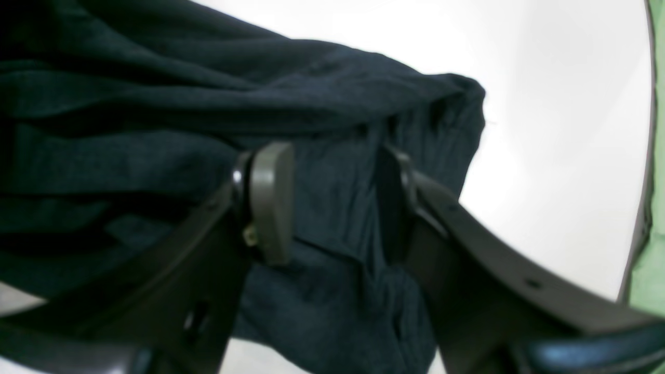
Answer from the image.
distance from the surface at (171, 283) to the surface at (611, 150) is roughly 29.8 cm
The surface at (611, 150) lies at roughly 21.7 cm from the camera.
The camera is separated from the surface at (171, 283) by 5.8 cm.
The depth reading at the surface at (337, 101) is 15.1 cm.
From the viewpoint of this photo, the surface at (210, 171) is 14.6 cm away.
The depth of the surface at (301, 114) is 14.9 cm.
